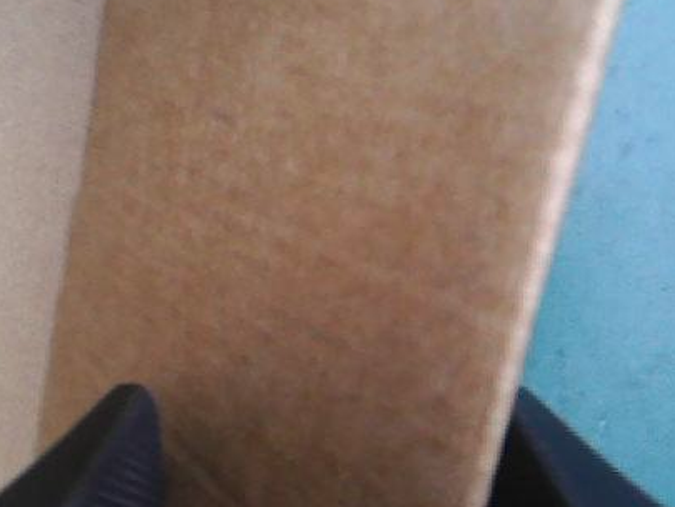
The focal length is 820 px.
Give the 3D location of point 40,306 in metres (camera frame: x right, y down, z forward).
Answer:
(-0.070, 0.012, 0.193)

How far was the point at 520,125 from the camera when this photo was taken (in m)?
0.08

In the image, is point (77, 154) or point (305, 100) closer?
point (305, 100)

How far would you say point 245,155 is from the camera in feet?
0.39

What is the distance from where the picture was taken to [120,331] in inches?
5.88

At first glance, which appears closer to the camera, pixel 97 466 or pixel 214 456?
pixel 97 466

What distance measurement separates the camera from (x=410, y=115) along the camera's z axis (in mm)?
93

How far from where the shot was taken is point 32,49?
0.609 ft

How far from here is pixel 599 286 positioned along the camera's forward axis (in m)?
0.19

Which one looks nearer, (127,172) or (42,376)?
(127,172)

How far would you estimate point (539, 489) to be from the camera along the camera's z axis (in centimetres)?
9.7

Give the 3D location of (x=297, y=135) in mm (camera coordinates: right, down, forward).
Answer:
(-5, -16, 109)

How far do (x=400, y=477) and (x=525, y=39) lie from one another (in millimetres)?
49

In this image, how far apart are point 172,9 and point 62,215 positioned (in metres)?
0.07

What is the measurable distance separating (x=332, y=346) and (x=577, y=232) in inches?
4.03

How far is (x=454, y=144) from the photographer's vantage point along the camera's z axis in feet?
0.29

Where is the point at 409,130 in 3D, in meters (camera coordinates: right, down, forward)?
(0.008, -0.014, 0.093)

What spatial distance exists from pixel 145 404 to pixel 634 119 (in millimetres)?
126

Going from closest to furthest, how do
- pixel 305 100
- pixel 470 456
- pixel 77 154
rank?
1. pixel 470 456
2. pixel 305 100
3. pixel 77 154

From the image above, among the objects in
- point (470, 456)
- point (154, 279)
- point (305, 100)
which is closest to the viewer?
point (470, 456)

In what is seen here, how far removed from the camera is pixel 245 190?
11.8 cm
